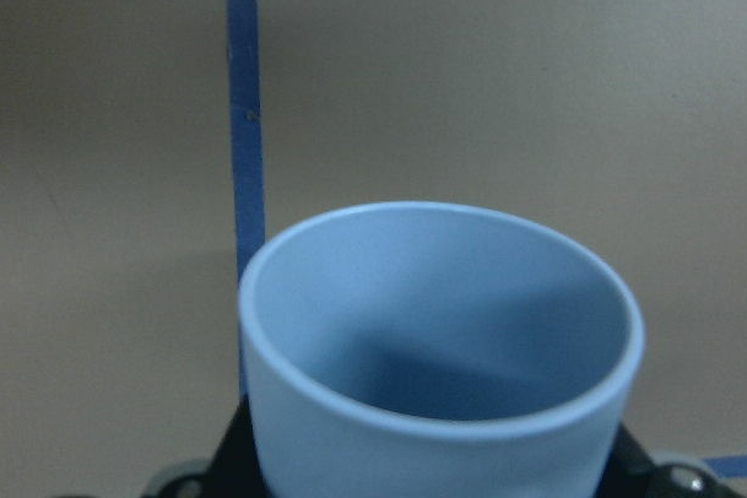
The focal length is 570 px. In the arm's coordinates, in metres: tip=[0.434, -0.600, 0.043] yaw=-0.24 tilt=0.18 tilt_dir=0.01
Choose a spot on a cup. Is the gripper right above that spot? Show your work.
Cup: pixel (438, 339)
Where the gripper would land: (415, 410)
Gap right in the picture ≈ 0.004 m
Gap up in the picture ≈ 0.024 m
Picture right, in the arm's axes = (cos(yaw), sin(yaw)) = (cos(-0.24), sin(-0.24)) = (0.971, -0.238)
Picture up, in the arm's axes = (-sin(yaw), cos(yaw)) = (0.238, 0.971)
Move = gap right × picture right + gap up × picture up = 0.004 × (0.971, -0.238) + 0.024 × (0.238, 0.971) = (0.010, 0.022) m
Goal = tip + move = (0.434, -0.600) + (0.010, 0.022) = (0.444, -0.578) m
Length of the move = √(0.010² + 0.022²) = 0.024 m
Lined up (within 0.02 m)? 0.024 ≥ 0.02, so no
